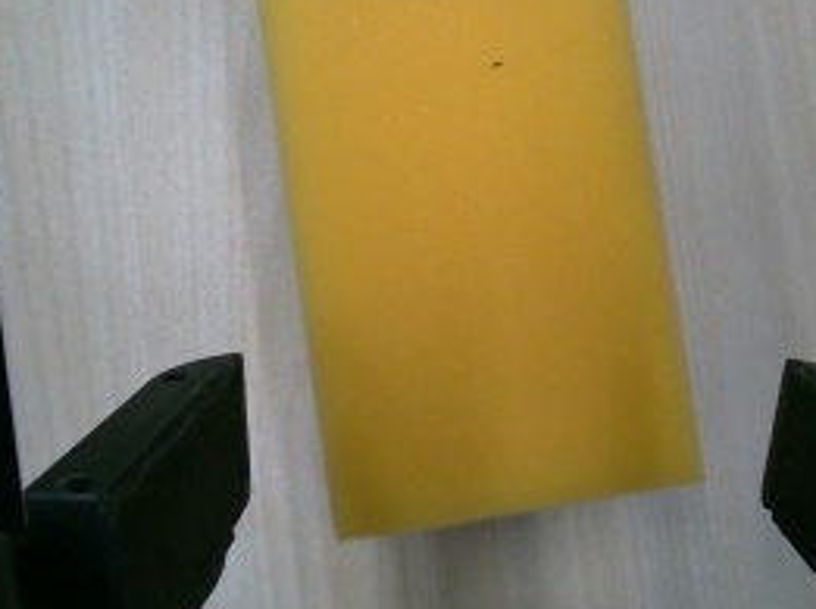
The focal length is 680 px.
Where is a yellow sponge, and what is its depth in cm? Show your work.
Location: (483, 273)
Edge pixels: (298, 253), (654, 202)
Apparent size = sqrt((654 - 298)**2 + (253 - 202)**2) = 360 px
Real size ~ 6.8 cm
Depth = focal length * real size / apparent size = 680 * 6.8 / 360 = 12.8 cm
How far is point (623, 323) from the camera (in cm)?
12.5
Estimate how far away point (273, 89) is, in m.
0.130
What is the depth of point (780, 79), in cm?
16.3
